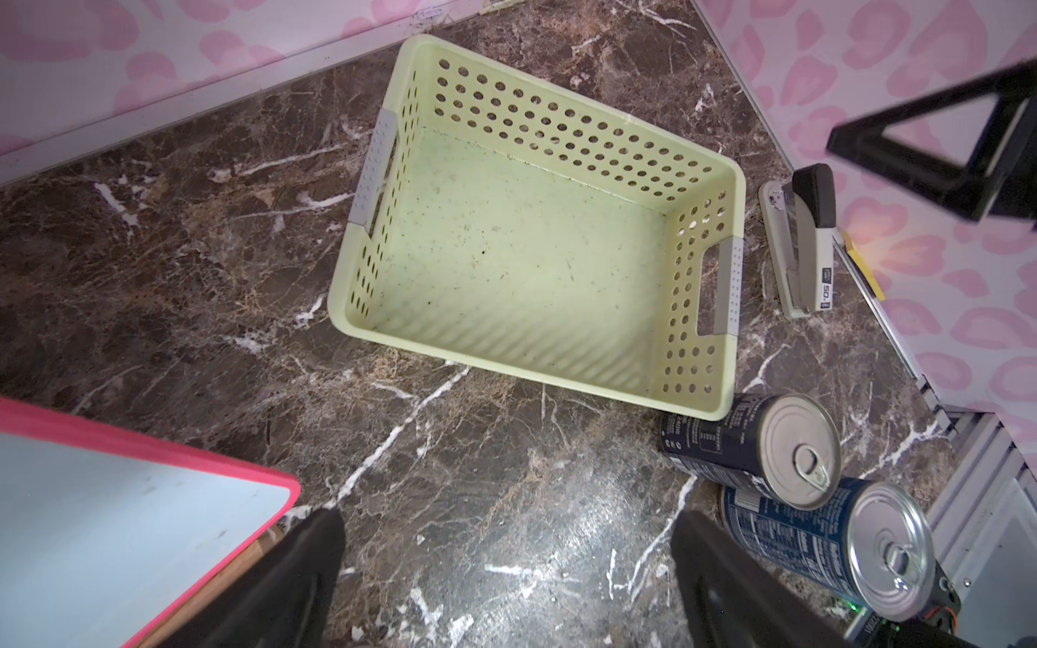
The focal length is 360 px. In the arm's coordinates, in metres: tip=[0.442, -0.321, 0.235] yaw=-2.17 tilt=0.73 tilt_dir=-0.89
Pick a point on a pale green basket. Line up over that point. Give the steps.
Pale green basket: at (534, 228)
Spot straight below the gripper: (442, 448)
Gap right in the picture ≈ 0.081 m
Gap up in the picture ≈ 0.188 m
Picture right, in the arm's axes = (cos(yaw), sin(yaw)) = (cos(-2.17), sin(-2.17)) = (-0.564, -0.826)
Picture up, in the arm's axes = (-sin(yaw), cos(yaw)) = (0.826, -0.564)
Move = gap right · picture right + gap up · picture up = 0.081 · (-0.564, -0.826) + 0.188 · (0.826, -0.564) = (0.110, -0.173) m
Goal = tip + move = (0.442, -0.321) + (0.110, -0.173) = (0.552, -0.494) m
Length of the move = √(0.110² + (-0.173)²) = 0.205 m
Lined up before the move (within 0.02 m)? 0.205 ≥ 0.02, so no
